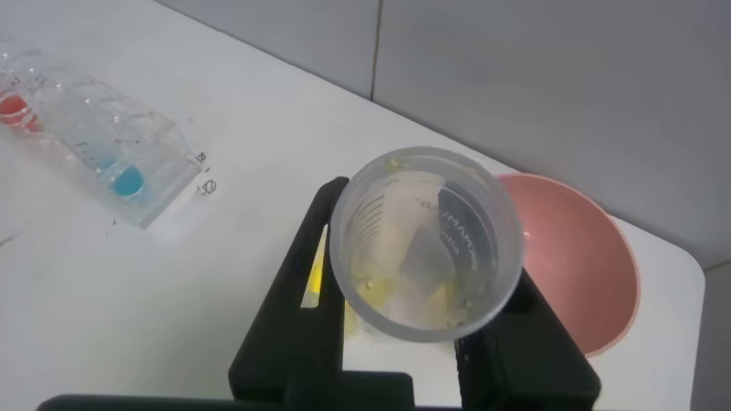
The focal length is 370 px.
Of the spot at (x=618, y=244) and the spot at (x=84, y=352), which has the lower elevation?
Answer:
the spot at (x=84, y=352)
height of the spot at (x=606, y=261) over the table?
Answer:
around 56 mm
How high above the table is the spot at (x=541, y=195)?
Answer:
around 60 mm
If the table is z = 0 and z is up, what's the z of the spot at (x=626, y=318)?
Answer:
around 74 mm
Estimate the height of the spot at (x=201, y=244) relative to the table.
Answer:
around 0 mm
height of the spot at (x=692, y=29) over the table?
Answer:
around 185 mm
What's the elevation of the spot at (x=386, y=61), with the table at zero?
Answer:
around 64 mm
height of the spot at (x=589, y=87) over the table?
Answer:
around 123 mm
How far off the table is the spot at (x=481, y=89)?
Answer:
around 78 mm
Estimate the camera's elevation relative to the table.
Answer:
around 327 mm
